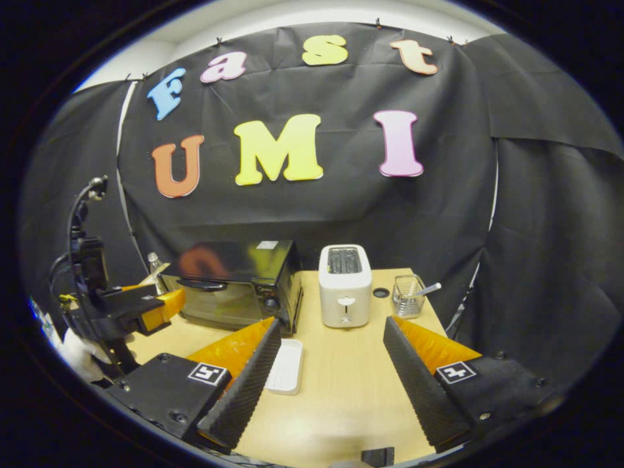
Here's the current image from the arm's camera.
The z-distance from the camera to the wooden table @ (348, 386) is 313 millimetres.
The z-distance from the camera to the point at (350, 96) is 650 millimetres.
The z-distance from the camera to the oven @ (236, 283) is 408 millimetres.
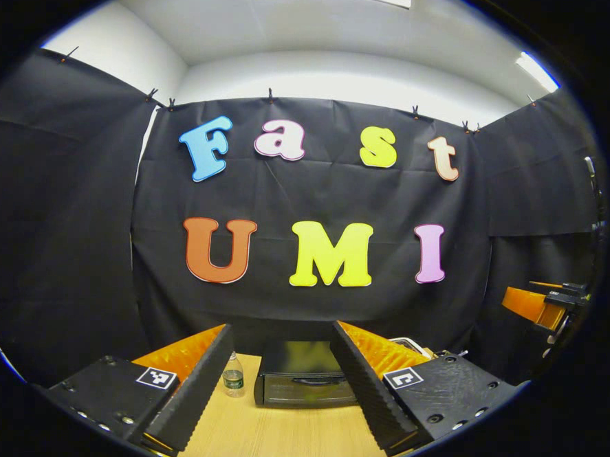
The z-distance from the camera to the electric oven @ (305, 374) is 390 millimetres.
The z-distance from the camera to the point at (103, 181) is 531 millimetres.
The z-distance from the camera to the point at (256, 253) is 810 millimetres.
